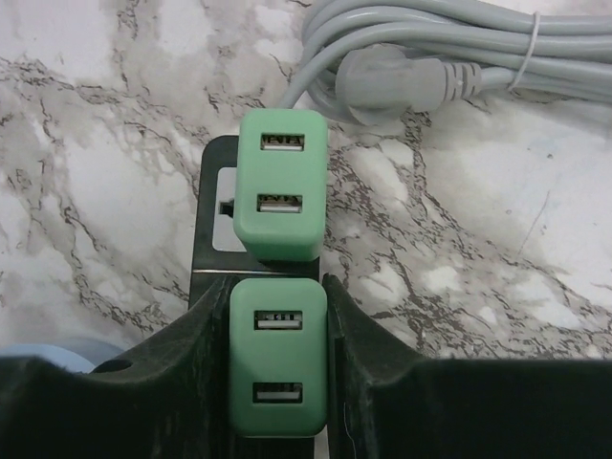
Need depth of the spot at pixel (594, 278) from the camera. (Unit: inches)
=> 6.8in.
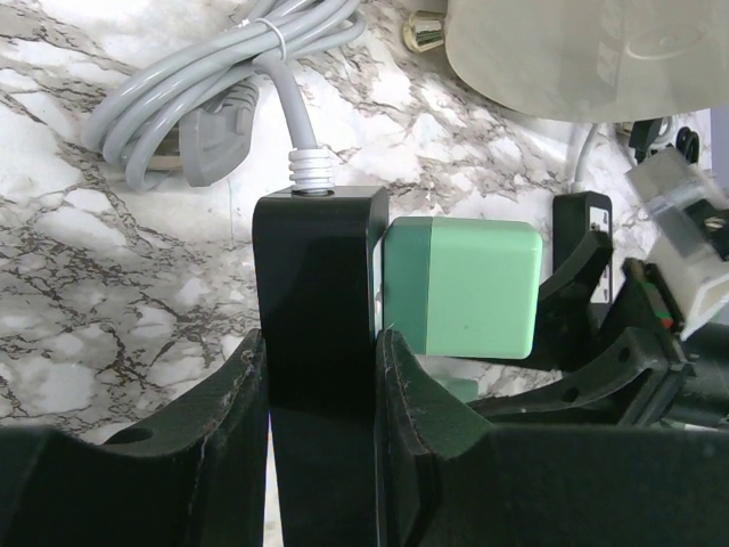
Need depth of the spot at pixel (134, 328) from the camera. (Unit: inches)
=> 8.8in.
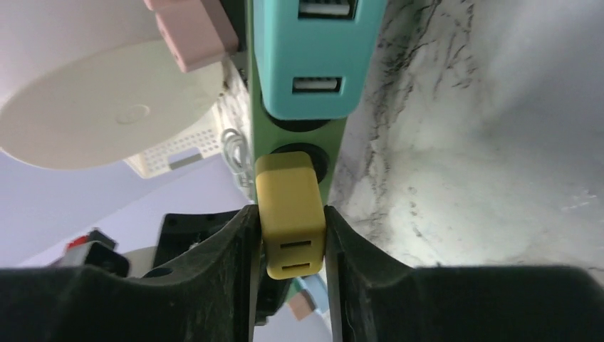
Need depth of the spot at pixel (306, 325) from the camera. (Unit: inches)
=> 33.1in.
